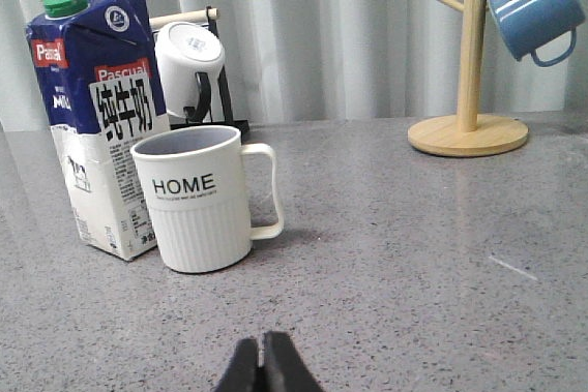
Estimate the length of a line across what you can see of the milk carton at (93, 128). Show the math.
Real size ≈ 9.2 cm
Opposite edges: (53, 136), (166, 114)
Apparent size = √((166 - 53)² + (136 - 114)²) = 115 px
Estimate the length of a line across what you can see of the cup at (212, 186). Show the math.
Real size ≈ 11.2 cm
Opposite edges: (195, 126), (234, 262)
Apparent size = √((234 - 195)² + (262 - 126)²) = 141 px
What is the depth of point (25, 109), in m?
1.047
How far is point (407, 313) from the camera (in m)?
0.313
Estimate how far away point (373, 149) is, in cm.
61.6
